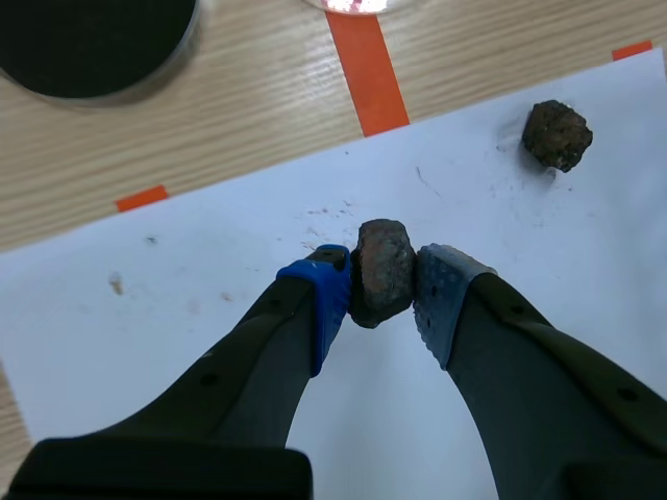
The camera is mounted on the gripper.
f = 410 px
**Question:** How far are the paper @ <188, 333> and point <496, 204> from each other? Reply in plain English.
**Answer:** Roughly 13.8 centimetres in a straight line.

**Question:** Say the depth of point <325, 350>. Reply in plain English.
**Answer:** I'd say 13.3 centimetres.

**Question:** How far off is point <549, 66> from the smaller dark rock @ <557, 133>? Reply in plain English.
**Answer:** I get 3.9 centimetres.

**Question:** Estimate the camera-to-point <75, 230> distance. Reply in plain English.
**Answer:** Maybe 15.5 centimetres.

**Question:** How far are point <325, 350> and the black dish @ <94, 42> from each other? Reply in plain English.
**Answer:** Just about 13.9 centimetres.

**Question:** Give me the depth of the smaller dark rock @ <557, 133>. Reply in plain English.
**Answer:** I'd estimate 15.8 centimetres.

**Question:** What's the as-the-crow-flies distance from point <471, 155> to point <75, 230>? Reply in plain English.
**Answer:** approx 16.1 centimetres

